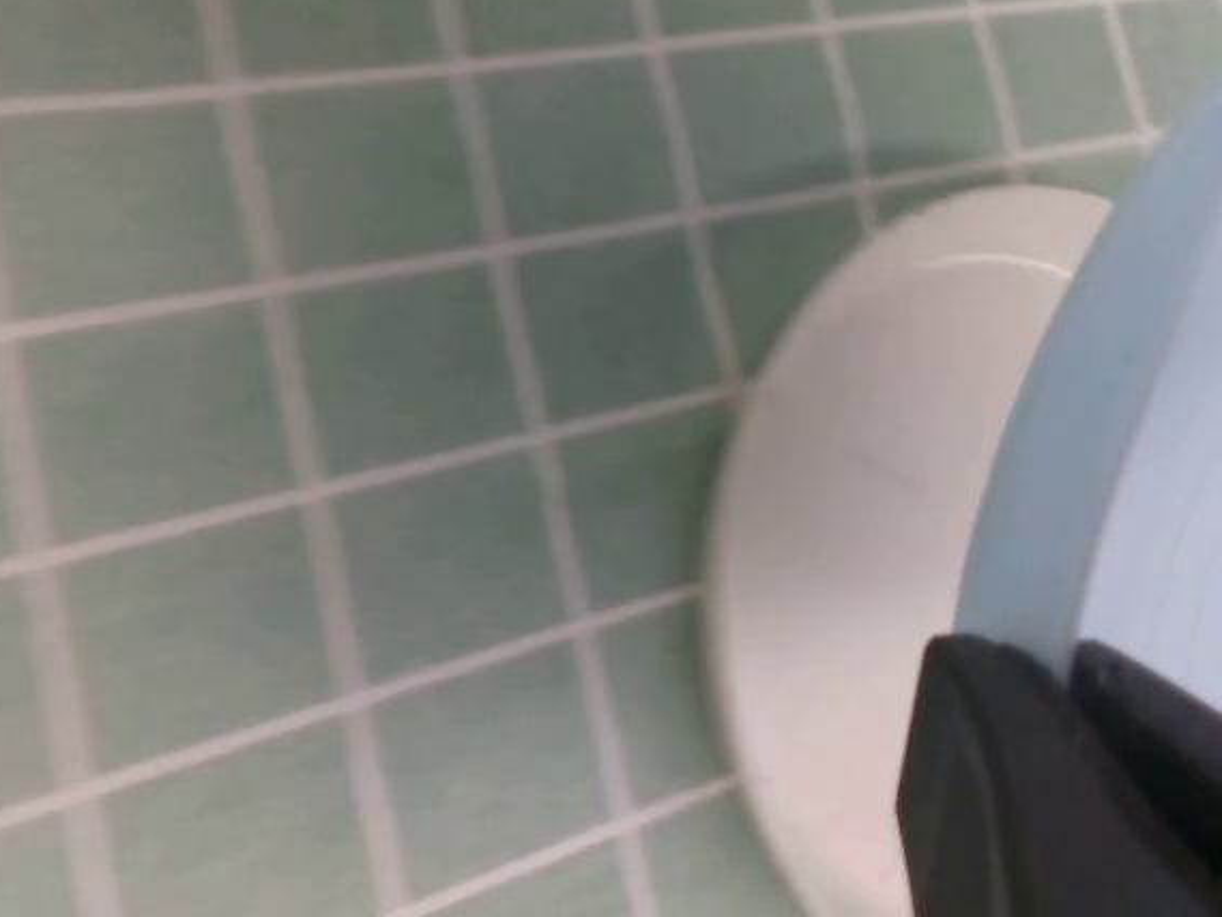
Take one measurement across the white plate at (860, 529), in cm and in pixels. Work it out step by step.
Physical size ~ 15.5 cm
Opposite edges: (771, 855), (955, 198)
Size in the image = sqrt((955 - 771)**2 + (855 - 198)**2) = 682 px
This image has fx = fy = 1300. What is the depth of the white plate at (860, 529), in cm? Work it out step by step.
Depth = focal length * physical size / size in the image = 1300 * 15.5 / 682 = 29.5 cm
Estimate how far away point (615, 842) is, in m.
0.259
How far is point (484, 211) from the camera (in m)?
0.282
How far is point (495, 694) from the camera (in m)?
0.261
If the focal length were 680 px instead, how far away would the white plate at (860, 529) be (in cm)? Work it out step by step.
Depth = focal length * physical size / size in the image = 680 * 15.5 / 682 = 15.5 cm
